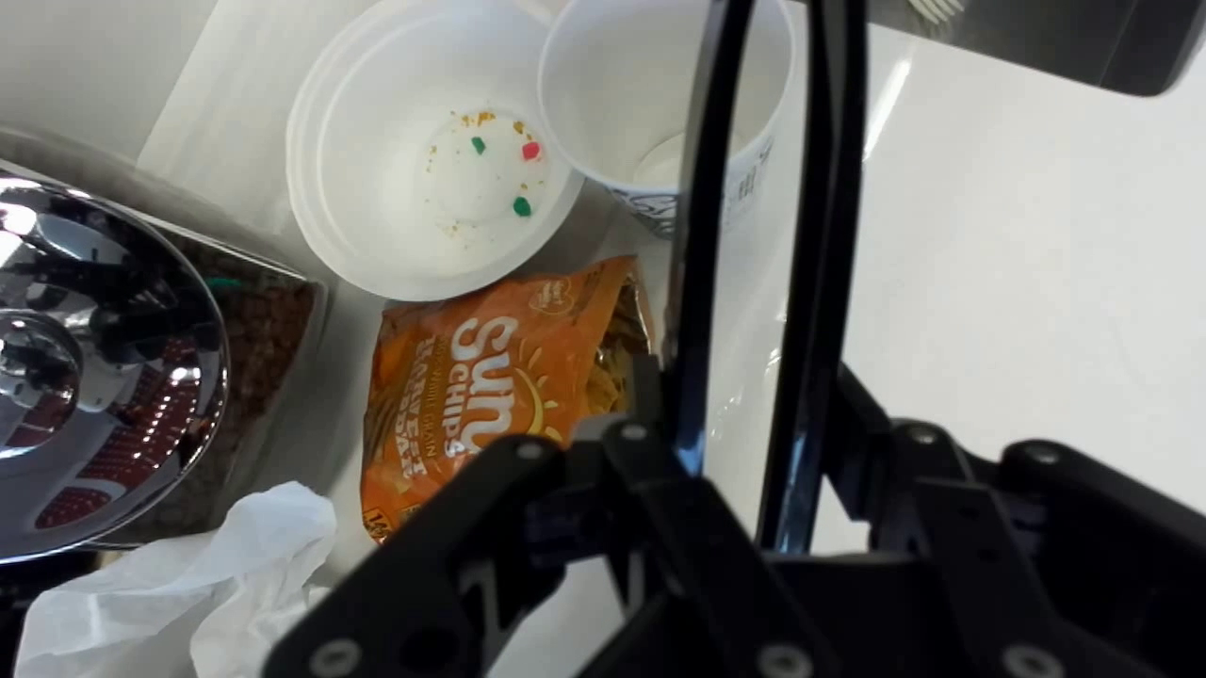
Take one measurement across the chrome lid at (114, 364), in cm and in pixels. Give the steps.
Physical span ~ 11.6 cm
Opposite edges: (114, 208), (114, 531)
Span in the image = 531 - 208 = 323 px
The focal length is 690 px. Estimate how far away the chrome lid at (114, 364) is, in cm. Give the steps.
Distance from the camera = focal length * physical span / span in the image = 690 * 11.6 / 323 = 24.8 cm
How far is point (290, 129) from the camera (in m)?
0.336
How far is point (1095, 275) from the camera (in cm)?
29.8
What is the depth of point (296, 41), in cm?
41.6
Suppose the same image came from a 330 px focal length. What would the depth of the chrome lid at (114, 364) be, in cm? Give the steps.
Distance from the camera = focal length * physical span / span in the image = 330 * 11.6 / 323 = 11.9 cm
